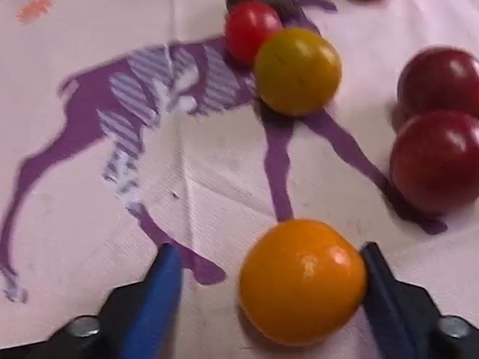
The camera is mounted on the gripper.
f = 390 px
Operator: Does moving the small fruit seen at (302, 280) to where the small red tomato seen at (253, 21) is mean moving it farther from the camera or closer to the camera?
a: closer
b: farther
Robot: b
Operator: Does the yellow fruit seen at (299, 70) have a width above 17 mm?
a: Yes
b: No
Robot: a
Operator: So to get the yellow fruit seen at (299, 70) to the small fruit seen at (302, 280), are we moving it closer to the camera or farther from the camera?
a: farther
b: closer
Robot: b
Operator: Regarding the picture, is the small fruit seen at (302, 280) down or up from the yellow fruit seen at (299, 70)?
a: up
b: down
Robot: b
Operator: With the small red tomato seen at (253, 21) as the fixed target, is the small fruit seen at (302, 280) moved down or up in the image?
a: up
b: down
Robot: a
